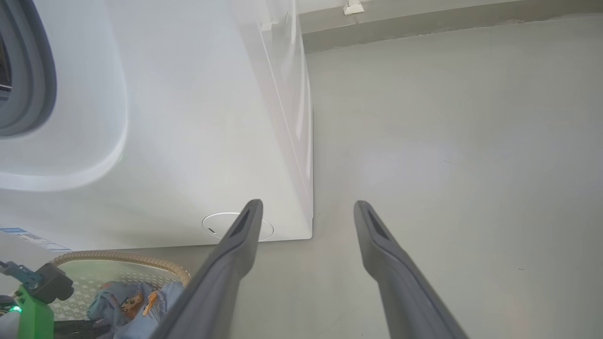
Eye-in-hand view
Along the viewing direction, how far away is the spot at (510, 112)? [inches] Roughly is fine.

about 20 inches

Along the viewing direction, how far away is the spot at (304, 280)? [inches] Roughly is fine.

about 14 inches

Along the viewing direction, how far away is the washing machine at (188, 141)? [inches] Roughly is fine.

about 8 inches

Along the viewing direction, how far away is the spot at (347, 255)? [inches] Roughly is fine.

about 15 inches

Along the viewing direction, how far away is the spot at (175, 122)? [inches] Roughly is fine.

about 7 inches

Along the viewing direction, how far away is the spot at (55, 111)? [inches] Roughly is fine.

about 8 inches

